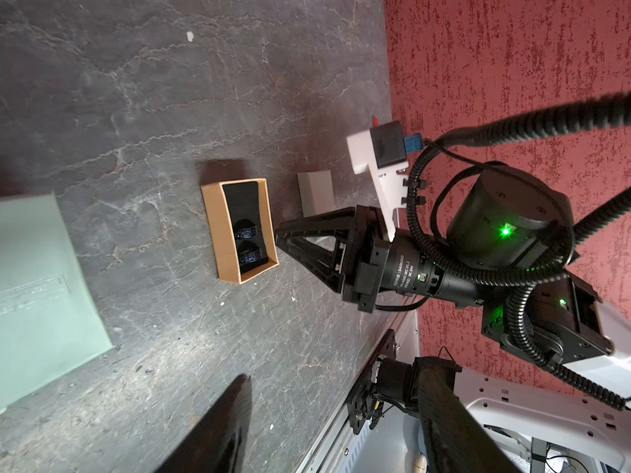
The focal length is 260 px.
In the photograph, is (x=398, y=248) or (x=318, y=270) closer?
(x=398, y=248)

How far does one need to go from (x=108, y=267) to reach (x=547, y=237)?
286mm

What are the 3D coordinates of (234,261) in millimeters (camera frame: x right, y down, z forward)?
(-65, 19, 224)

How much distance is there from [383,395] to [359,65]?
53.6cm

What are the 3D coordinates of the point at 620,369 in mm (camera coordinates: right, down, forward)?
(247, 101, 196)

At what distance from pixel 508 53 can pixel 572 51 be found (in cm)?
10.3

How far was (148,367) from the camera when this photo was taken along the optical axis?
193mm

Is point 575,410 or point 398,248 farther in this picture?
point 575,410

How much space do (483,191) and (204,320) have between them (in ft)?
0.771

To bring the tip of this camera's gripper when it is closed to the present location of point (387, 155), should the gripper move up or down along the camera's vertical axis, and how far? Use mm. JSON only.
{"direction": "up", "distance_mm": 110}

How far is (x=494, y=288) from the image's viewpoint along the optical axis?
0.223 metres

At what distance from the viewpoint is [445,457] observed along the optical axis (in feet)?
0.245

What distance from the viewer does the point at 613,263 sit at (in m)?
0.483

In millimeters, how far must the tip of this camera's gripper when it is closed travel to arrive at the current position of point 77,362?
132

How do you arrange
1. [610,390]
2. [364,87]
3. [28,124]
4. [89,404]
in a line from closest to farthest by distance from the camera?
[28,124]
[89,404]
[610,390]
[364,87]

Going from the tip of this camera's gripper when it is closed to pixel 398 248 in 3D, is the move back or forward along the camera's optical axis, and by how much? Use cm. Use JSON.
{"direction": "forward", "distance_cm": 13.5}

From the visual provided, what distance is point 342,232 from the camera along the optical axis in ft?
0.757

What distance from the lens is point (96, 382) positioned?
17.0cm

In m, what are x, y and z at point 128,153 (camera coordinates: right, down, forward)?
(-0.119, -0.050, 0.181)

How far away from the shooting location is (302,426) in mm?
332

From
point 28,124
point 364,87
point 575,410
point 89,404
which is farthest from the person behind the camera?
point 364,87

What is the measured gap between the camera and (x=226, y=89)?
239 millimetres

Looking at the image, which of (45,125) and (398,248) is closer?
(45,125)

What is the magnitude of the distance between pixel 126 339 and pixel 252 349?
112 millimetres

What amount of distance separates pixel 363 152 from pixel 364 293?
108mm

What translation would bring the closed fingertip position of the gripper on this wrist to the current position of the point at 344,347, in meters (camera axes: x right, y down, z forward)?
(0.040, 0.113, 0.319)

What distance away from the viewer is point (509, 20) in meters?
0.487
